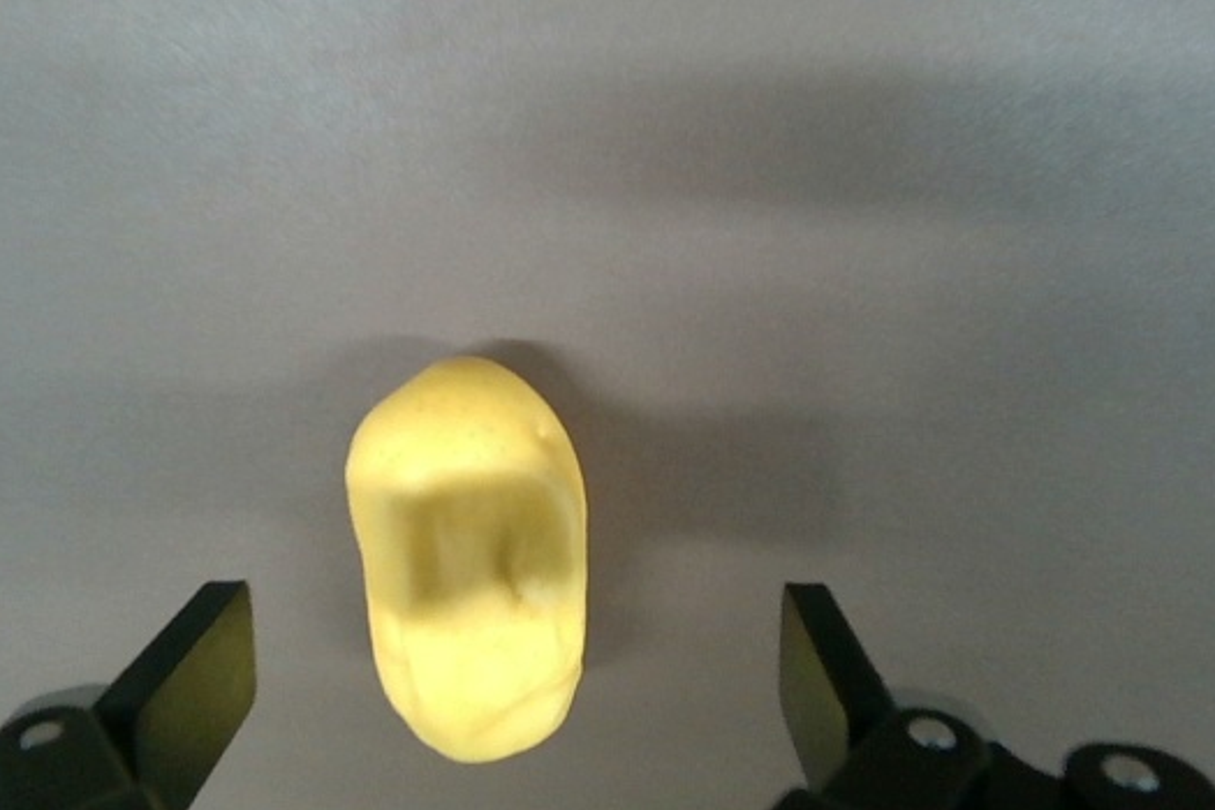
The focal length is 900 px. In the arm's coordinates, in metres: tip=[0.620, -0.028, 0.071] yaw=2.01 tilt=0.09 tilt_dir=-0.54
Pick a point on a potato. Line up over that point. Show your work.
Potato: pixel (468, 554)
Where the gripper would land: (531, 591)
Gap right in the picture ≈ -0.012 m
Gap up in the picture ≈ 0.009 m
Picture right, in the arm's axes = (cos(yaw), sin(yaw)) = (cos(2.01), sin(2.01)) = (-0.425, 0.905)
Picture up, in the arm's axes = (-sin(yaw), cos(yaw)) = (-0.905, -0.425)
Move = gap right * picture right + gap up * picture up = -0.012 * (-0.425, 0.905) + 0.009 * (-0.905, -0.425) = (-0.003, -0.015) m
Goal = tip + move = (0.620, -0.028) + (-0.003, -0.015) = (0.617, -0.043) m
Length of the move = sqrt((-0.003)^2 + (-0.015)^2) = 0.015 m
Lined up before the move (within 0.02 m)? 0.015 < 0.02, so yes
